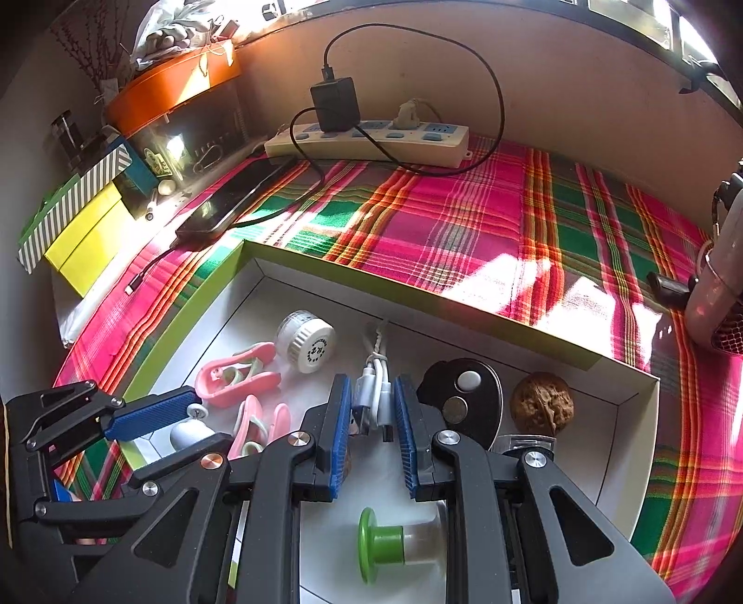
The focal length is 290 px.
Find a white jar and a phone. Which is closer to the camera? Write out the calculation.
White jar: at (306, 341), depth ≈ 12.5 cm
Phone: at (237, 200), depth ≈ 24.9 cm
Depths: 12.5 < 24.9
Answer: white jar
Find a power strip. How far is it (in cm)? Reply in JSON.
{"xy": [410, 148], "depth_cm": 24.9}
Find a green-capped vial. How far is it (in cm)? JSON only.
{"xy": [386, 541], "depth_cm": 7.5}
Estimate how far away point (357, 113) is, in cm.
29.0
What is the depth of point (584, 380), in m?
0.103
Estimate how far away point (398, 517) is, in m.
0.098
